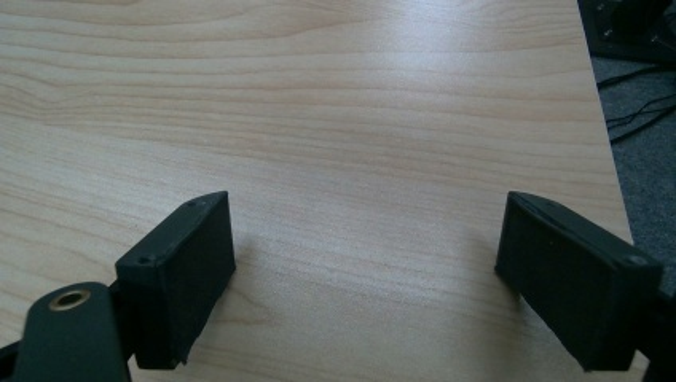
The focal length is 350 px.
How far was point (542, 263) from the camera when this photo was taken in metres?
0.073

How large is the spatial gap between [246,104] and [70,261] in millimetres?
77

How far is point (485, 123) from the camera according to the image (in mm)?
127

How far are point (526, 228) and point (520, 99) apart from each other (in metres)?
0.076

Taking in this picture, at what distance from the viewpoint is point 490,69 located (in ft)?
0.462

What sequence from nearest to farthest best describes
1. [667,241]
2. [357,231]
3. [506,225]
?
[506,225]
[357,231]
[667,241]

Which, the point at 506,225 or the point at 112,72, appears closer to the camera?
the point at 506,225

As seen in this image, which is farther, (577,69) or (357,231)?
(577,69)

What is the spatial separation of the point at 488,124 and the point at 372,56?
55mm

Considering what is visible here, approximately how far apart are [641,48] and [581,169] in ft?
5.170

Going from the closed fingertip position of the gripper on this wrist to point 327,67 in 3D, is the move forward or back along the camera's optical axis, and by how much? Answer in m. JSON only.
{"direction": "forward", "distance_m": 0.030}

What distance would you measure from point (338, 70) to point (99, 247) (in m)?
0.105

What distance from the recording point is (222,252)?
0.273 feet

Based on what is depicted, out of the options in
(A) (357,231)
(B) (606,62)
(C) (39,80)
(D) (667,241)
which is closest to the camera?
(A) (357,231)

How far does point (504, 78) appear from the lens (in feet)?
0.453

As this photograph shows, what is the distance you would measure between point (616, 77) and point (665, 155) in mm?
328

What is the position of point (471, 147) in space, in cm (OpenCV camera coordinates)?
(4.7, -1.5, 12.2)

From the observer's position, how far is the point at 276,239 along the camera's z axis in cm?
10.7

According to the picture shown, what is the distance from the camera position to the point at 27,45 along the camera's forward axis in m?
0.149

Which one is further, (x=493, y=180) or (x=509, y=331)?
(x=493, y=180)

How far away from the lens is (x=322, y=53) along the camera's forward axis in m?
0.146

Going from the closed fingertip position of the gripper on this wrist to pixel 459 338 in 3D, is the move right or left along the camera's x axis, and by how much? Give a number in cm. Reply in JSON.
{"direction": "right", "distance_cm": 2.4}

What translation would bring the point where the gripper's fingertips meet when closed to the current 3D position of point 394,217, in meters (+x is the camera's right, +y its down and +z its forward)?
(0.009, 0.002, -0.002)

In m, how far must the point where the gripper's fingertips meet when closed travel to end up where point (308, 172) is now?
0.023

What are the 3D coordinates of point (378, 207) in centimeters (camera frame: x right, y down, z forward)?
(1.3, 0.5, 11.2)

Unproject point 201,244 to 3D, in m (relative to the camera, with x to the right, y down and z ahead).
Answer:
(-0.028, 0.011, 0.073)

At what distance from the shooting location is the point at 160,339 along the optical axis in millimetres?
63
